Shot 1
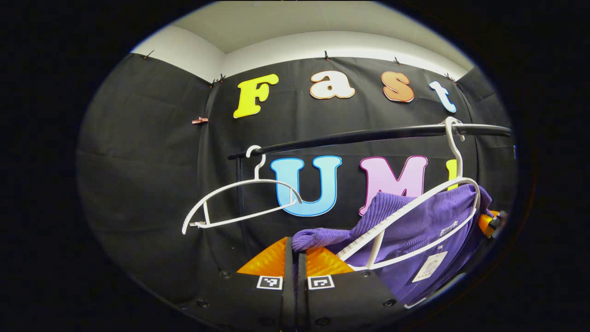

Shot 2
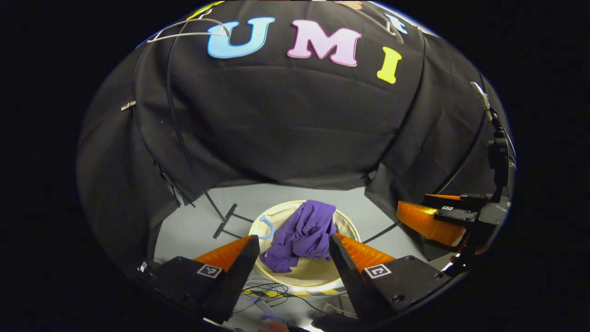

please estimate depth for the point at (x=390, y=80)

about 533 millimetres

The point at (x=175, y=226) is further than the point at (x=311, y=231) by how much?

about 253 millimetres

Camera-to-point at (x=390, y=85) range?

about 557 millimetres

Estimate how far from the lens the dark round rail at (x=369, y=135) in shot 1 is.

about 185 millimetres

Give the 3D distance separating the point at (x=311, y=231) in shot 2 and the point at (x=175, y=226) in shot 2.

about 1071 millimetres

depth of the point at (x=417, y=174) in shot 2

about 765 millimetres

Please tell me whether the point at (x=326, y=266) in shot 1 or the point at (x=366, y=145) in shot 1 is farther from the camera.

the point at (x=366, y=145) in shot 1

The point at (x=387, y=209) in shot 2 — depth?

about 1059 millimetres

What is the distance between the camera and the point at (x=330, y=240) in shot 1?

about 118 millimetres

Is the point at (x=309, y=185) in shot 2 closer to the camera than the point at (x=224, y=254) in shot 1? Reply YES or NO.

NO

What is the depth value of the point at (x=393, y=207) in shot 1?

about 128 millimetres

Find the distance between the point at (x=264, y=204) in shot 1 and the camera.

about 708 millimetres

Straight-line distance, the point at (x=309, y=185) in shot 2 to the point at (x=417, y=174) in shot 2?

about 820 millimetres

